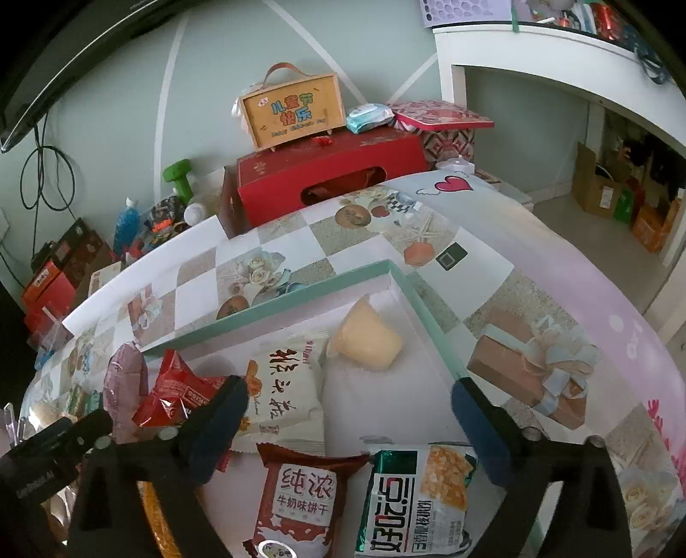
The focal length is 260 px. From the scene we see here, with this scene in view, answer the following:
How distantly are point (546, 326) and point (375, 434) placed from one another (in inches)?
5.13

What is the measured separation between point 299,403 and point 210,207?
0.408 meters

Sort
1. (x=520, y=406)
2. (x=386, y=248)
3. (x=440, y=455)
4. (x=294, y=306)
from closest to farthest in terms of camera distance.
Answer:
(x=440, y=455), (x=520, y=406), (x=294, y=306), (x=386, y=248)

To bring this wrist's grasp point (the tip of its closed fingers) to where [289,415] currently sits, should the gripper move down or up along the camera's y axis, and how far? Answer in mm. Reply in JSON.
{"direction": "down", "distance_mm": 31}

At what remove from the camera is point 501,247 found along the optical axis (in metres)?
0.225

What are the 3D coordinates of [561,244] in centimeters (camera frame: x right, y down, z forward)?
(23.0, -6.3, 20.9)

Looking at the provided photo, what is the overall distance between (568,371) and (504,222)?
7.46 inches

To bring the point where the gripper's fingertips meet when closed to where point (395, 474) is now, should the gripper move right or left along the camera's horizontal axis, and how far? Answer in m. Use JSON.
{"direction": "right", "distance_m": 0.021}

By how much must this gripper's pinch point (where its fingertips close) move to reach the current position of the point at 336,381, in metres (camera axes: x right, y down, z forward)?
(-0.009, 0.017, 0.044)

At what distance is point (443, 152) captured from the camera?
0.485 metres

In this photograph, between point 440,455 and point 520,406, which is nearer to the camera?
point 440,455

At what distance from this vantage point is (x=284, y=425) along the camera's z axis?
144 mm

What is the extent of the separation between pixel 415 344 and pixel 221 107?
24.33 inches

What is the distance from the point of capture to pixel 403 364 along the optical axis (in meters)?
0.172

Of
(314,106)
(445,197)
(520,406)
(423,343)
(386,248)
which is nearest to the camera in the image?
(520,406)

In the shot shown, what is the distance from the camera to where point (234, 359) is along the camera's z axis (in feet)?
0.661

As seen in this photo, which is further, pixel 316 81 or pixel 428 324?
pixel 316 81

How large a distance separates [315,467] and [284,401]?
0.159ft

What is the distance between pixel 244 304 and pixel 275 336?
61mm

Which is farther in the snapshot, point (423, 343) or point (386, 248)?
point (386, 248)

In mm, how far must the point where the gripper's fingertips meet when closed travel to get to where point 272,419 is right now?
61

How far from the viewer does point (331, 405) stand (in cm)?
16.3

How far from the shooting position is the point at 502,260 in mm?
173

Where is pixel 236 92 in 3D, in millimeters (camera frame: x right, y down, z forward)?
(-246, -466, 407)

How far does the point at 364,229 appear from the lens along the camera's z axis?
0.913ft

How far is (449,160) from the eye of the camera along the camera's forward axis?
0.475m

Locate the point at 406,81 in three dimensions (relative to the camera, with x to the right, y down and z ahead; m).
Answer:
(0.156, -0.589, 0.506)
